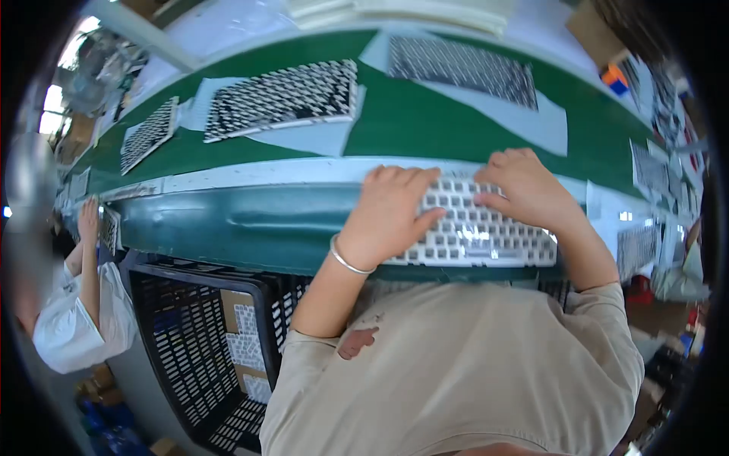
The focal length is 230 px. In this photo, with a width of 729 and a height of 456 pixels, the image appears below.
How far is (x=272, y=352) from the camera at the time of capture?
0.322 m

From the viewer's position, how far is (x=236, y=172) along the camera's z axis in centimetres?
37.7

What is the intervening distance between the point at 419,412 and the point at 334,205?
288 millimetres

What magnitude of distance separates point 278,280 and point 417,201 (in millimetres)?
286

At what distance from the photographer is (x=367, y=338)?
0.805 feet

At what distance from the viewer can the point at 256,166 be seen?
14.56 inches

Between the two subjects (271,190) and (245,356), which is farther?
(245,356)

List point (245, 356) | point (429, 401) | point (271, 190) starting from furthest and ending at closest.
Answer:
point (245, 356) > point (271, 190) > point (429, 401)

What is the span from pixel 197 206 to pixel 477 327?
20.60 inches

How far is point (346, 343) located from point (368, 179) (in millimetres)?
205

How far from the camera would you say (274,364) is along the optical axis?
12.54 inches

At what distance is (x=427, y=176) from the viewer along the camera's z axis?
0.902 ft

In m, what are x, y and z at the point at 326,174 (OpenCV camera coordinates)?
(-0.055, -0.089, 0.350)

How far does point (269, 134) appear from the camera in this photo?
14.58 inches

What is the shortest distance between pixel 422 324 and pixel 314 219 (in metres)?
0.218

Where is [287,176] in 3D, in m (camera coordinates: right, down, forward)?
(-0.122, -0.090, 0.359)

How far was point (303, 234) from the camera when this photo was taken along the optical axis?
1.176 feet

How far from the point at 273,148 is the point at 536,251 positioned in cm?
52.2

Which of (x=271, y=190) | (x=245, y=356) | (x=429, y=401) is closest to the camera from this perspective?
(x=429, y=401)

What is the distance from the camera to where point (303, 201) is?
0.354 metres

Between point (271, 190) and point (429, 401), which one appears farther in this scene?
point (271, 190)

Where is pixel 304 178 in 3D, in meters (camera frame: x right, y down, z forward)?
(-0.092, -0.084, 0.356)
